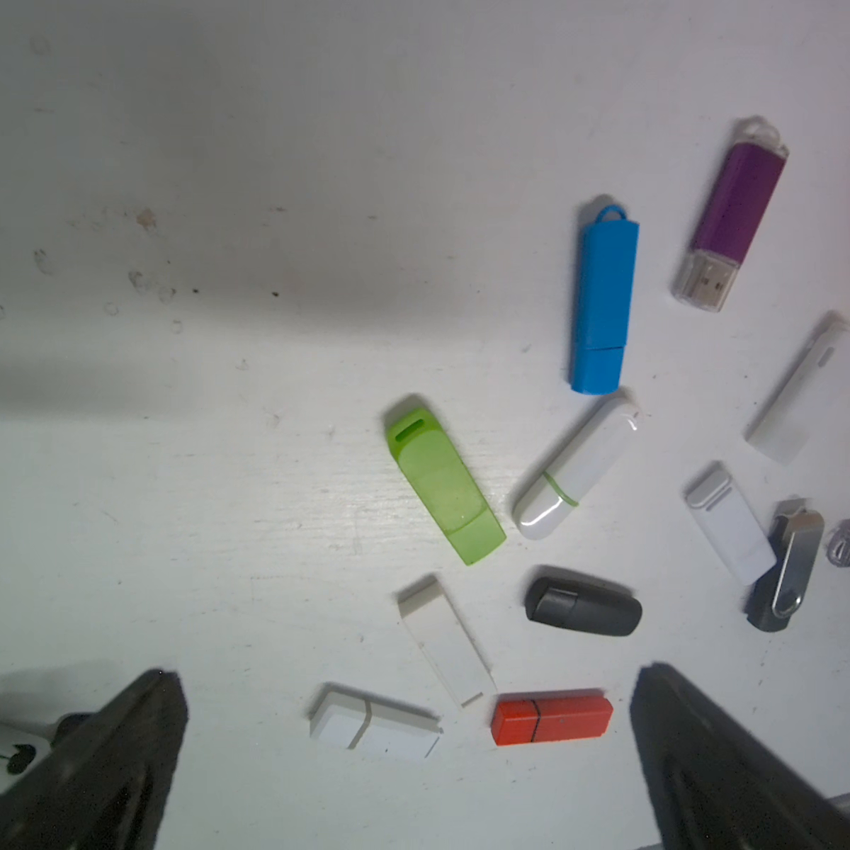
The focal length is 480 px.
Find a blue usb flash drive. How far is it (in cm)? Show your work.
Pixel: (610, 237)
Opposite edges: (577, 296), (630, 302)
Apparent size = sqrt((630 - 577)^2 + (302 - 296)^2) = 53 px
Real size: about 1.7 cm
Depth = focal length * real size / apparent size = 480 * 1.7 / 53 = 15.4 cm
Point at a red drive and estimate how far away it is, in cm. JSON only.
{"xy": [558, 718], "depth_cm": 21.0}
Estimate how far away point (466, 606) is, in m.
0.188
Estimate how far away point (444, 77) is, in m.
0.126
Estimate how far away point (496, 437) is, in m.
0.166
